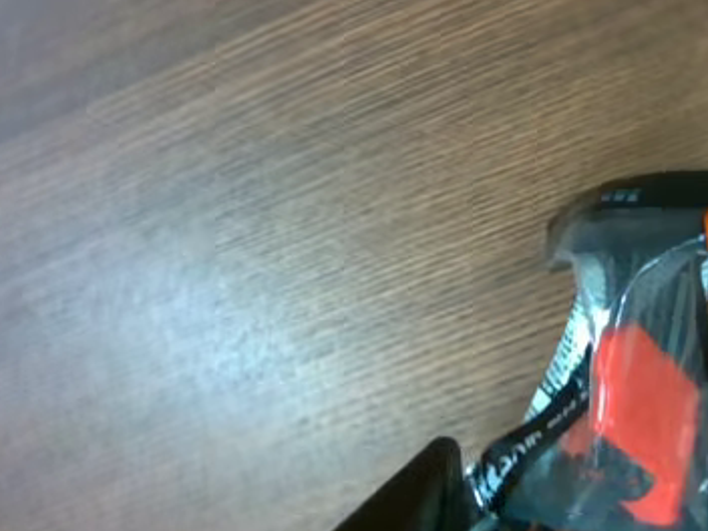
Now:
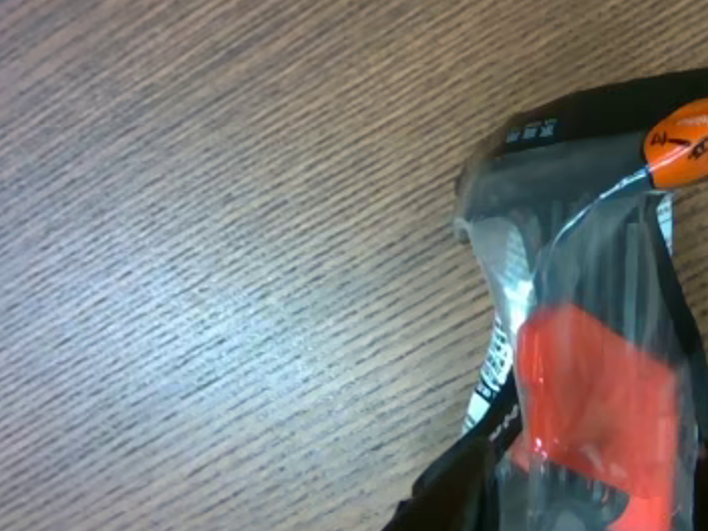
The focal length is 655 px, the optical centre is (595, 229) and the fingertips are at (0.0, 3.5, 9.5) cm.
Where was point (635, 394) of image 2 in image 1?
[671, 402]
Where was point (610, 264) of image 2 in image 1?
[665, 300]
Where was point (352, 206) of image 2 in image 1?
[464, 230]
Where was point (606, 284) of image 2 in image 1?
[660, 315]
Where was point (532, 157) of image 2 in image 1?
[620, 215]
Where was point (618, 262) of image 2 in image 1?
[671, 300]
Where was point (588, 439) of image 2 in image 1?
[632, 431]
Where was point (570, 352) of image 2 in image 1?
[630, 361]
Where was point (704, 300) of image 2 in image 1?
out of view
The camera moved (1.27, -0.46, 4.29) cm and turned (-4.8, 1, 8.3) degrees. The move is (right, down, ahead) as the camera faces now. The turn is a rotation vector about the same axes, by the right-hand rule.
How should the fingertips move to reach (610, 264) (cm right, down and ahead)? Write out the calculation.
Match in image 1: (665, 300)
Lens distortion: small
With the camera's turn undone = (665, 300) rotated by (4.8, -1, -8.3) degrees = (659, 235)
Disparity in x = 659 - 610 = 49 px
Pixels from centre = 659 - 595 = 64 px
Depth = (focal length × move right - pixels from centre × move ahead) / disparity = (655 × 1.27 - 64 × 4.29) / 49 = (831.85 - 274.56) / 49 = 557.29 / 49 = 11.4 cm
Right of the camera = (x - centre x) × depth / focal length = (610 - 595) × 11.4 / 655 = 0.3 cm
Down from the camera = (y - centre y) × depth / focal length = (264 - 229) × 11.4 / 655 = 0.6 cm
Offset = (right, down, depth) - fingertips = (0.3, 0.6, 11.4) - (0.0, 3.5, 9.5) = (0.3, -2.9, 1.9) cm
Is that point where the fingertips would close? no
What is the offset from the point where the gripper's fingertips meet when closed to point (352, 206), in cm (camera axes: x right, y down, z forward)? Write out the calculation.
Match in image 1: (464, 230)
Lens distortion: small
With the camera's turn undone = (464, 230) rotated by (4.8, -1, -8.3) degrees = (449, 195)
Disparity in x = 449 - 352 = 97 px
Pixels from centre = 449 - 595 = -146 px
Depth = (focal length × move right - pixels from centre × move ahead) / disparity = (655 × 1.27 - (-146) × 4.29) / 97 = (831.85 - (-626.34)) / 97 = 1458.19 / 97 = 15.0 cm
Right of the camera = (x - centre x) × depth / focal length = (352 - 595) × 15.0 / 655 = -5.6 cm
Down from the camera = (y - centre y) × depth / focal length = (206 - 229) × 15.0 / 655 = -0.5 cm
Offset = (right, down, depth) - fingertips = (-5.6, -0.5, 15.0) - (0.0, 3.5, 9.5) = (-5.6, -4.0, 5.5) cm
Is that point where the fingertips would close? no
